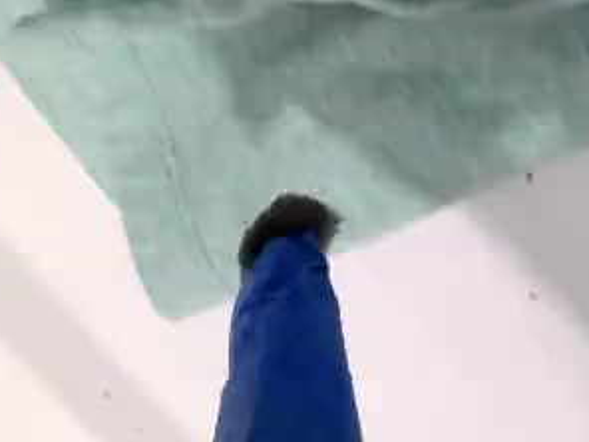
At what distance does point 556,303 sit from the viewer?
0.22m

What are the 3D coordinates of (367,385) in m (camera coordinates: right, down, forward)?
(0.020, 0.044, 0.260)

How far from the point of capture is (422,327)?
0.797 ft

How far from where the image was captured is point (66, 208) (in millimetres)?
276

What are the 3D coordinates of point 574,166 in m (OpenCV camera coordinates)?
(0.057, -0.011, 0.205)

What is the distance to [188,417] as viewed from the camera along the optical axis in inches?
11.92

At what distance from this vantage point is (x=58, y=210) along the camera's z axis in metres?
0.28

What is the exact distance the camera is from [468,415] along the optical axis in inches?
9.89

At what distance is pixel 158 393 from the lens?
302mm

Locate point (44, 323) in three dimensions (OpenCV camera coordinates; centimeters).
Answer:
(-8.0, 3.3, 30.9)

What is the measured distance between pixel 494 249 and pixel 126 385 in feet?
0.45

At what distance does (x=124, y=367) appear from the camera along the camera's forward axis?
303 millimetres

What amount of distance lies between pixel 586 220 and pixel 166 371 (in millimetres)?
140

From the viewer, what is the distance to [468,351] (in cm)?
24.1
